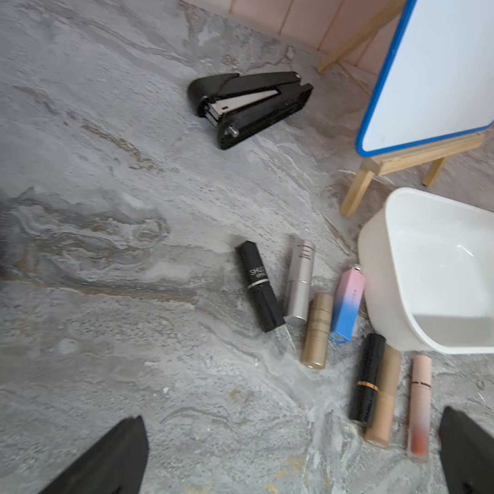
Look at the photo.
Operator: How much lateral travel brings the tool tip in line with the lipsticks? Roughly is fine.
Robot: 1 inch to the left
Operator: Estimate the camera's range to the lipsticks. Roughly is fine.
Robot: around 10 inches
